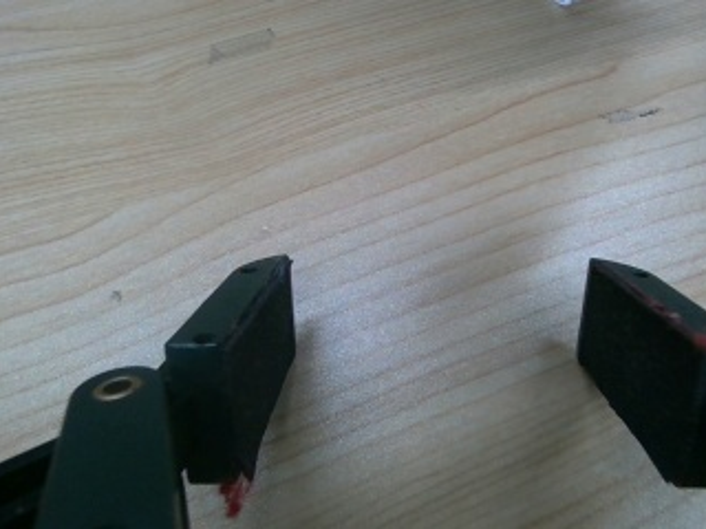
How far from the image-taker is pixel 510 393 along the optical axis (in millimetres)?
143

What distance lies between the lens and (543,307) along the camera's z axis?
0.153 meters

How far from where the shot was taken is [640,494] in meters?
0.130

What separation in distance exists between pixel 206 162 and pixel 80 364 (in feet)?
0.258

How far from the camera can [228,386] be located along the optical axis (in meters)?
0.073

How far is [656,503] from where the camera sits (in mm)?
129

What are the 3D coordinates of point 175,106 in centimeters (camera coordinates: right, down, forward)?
(-6.8, -6.1, 18.9)

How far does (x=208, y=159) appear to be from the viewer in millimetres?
179

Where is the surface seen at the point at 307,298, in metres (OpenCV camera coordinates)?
(-0.014, 0.011, 0.156)

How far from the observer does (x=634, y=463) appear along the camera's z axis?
133 mm

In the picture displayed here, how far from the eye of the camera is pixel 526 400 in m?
0.142

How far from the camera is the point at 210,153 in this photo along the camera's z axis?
0.180m

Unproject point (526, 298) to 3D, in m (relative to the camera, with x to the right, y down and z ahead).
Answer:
(0.057, 0.011, 0.154)
